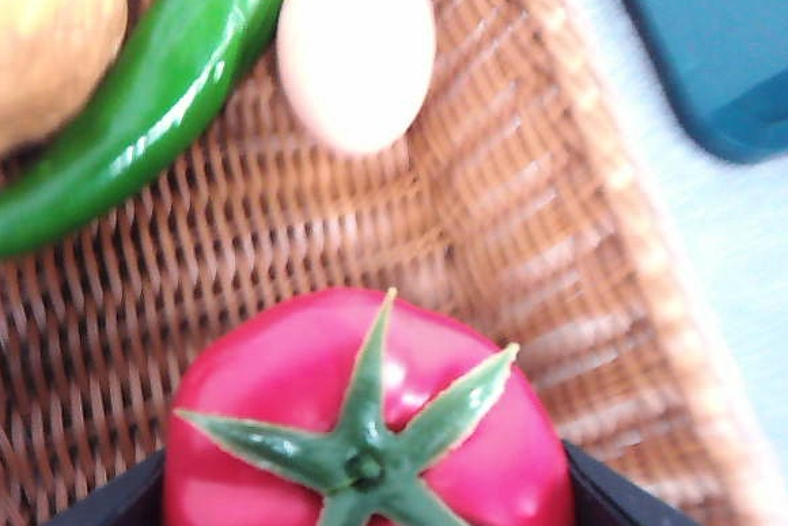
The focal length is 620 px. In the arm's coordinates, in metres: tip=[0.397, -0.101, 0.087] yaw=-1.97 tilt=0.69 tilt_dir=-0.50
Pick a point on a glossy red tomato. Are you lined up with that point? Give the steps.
Glossy red tomato: at (371, 476)
Spot straight below the gripper: (372, 461)
Error right in the picture ≈ -0.001 m
Error up in the picture ≈ -0.005 m
Picture right, in the arm's axes = (cos(yaw), sin(yaw)) = (cos(-1.97), sin(-1.97)) = (-0.389, -0.921)
Picture up, in the arm's axes = (-sin(yaw), cos(yaw)) = (0.921, -0.389)
Move = error right × picture right + error up × picture up = -0.001 × (-0.389, -0.921) + (-0.005) × (0.921, -0.389) = (-0.004, 0.003) m
Target = tip + move = (0.397, -0.101) + (-0.004, 0.003) = (0.393, -0.098) m
Distance to move = √((-0.004)² + 0.003²) = 0.005 m
Lined up (within 0.02 m)? 0.005 < 0.02, so yes
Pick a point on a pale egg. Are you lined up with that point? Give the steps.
Pale egg: at (356, 55)
Spot straight below the gripper: (372, 461)
Error right in the picture ≈ -0.002 m
Error up in the picture ≈ 0.105 m
Picture right, in the arm's axes = (cos(yaw), sin(yaw)) = (cos(-1.97), sin(-1.97)) = (-0.389, -0.921)
Picture up, in the arm's axes = (-sin(yaw), cos(yaw)) = (0.921, -0.389)
Move = error right × picture right + error up × picture up = -0.002 × (-0.389, -0.921) + 0.105 × (0.921, -0.389) = (0.097, -0.039) m
Target = tip + move = (0.397, -0.101) + (0.097, -0.039) = (0.494, -0.140) m
Distance to move = √(0.097² + (-0.039)²) = 0.105 m
Lined up (within 0.02 m)? 0.105 ≥ 0.02, so no
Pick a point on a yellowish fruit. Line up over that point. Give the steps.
Yellowish fruit: at (4, 55)
Spot straight below the gripper: (372, 461)
Error right in the picture ≈ -0.077 m
Error up in the picture ≈ 0.083 m
Picture right, in the arm's axes = (cos(yaw), sin(yaw)) = (cos(-1.97), sin(-1.97)) = (-0.389, -0.921)
Picture up, in the arm's axes = (-sin(yaw), cos(yaw)) = (0.921, -0.389)
Move = error right × picture right + error up × picture up = -0.077 × (-0.389, -0.921) + 0.083 × (0.921, -0.389) = (0.106, 0.039) m
Target = tip + move = (0.397, -0.101) + (0.106, 0.039) = (0.503, -0.062) m
Distance to move = √(0.106² + 0.039²) = 0.113 m
Lined up already (within 0.02 m)? 0.113 ≥ 0.02, so no
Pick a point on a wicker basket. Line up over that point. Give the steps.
Wicker basket: at (332, 219)
Spot straight below the gripper: (372, 461)
Error right in the picture ≈ -0.008 m
Error up in the picture ≈ 0.077 m
Picture right, in the arm's axes = (cos(yaw), sin(yaw)) = (cos(-1.97), sin(-1.97)) = (-0.389, -0.921)
Picture up, in the arm's axes = (-sin(yaw), cos(yaw)) = (0.921, -0.389)
Move = error right × picture right + error up × picture up = -0.008 × (-0.389, -0.921) + 0.077 × (0.921, -0.389) = (0.074, -0.023) m
Target = tip + move = (0.397, -0.101) + (0.074, -0.023) = (0.471, -0.124) m
Distance to move = √(0.074² + (-0.023)²) = 0.077 m
Lined up already (within 0.02 m)? 0.077 ≥ 0.02, so no
